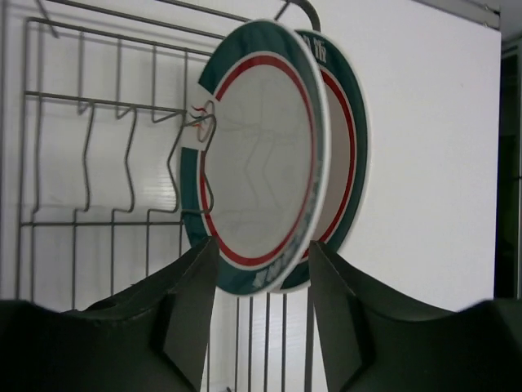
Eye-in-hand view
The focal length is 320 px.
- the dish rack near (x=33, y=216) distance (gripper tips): 24.7 cm
